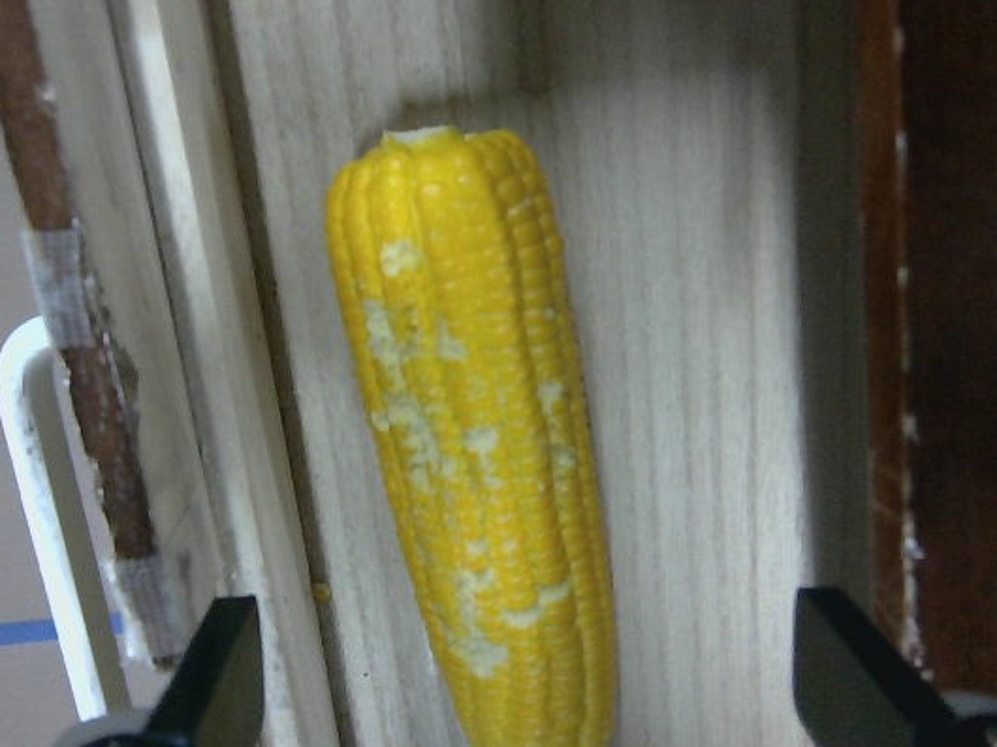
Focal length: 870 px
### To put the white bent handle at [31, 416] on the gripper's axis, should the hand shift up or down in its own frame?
up

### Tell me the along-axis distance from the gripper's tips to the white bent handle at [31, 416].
35 mm

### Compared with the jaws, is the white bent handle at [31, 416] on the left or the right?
left

